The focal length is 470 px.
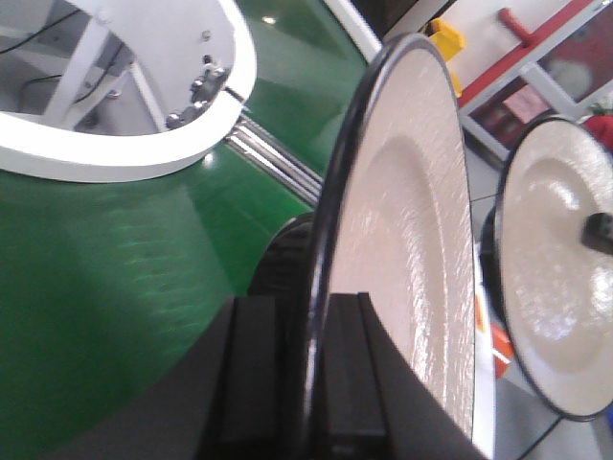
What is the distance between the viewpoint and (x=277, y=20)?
1030 mm

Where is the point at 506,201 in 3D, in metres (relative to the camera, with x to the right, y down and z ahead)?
(0.149, -0.004, 0.339)

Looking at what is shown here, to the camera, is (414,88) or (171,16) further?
(171,16)

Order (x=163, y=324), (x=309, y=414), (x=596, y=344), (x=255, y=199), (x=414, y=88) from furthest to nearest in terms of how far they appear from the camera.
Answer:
(x=255, y=199) → (x=163, y=324) → (x=596, y=344) → (x=414, y=88) → (x=309, y=414)

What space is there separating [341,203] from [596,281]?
418mm

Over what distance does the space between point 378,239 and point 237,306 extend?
3.91 inches

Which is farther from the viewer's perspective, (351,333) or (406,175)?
(406,175)

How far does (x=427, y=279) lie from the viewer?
23.4 centimetres

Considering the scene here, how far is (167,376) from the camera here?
0.081 metres

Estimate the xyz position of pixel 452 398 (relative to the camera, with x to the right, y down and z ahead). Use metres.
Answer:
(0.078, 0.095, 0.239)

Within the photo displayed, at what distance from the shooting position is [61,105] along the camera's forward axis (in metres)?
1.091

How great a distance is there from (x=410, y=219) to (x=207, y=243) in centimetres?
38.4

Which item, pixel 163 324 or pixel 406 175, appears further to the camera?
pixel 163 324

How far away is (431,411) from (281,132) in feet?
2.457

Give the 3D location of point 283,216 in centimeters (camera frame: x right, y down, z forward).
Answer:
(-2.0, 1.2, 67.8)

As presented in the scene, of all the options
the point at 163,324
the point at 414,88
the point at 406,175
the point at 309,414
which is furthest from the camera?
the point at 163,324

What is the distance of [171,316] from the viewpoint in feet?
1.577

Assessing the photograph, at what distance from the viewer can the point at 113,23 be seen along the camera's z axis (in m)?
0.943

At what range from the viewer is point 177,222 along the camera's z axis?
54.9 cm

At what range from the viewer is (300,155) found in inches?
31.62

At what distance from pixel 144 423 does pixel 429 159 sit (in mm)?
172

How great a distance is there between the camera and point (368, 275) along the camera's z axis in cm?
18.6

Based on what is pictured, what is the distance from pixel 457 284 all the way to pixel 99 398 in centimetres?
31.2
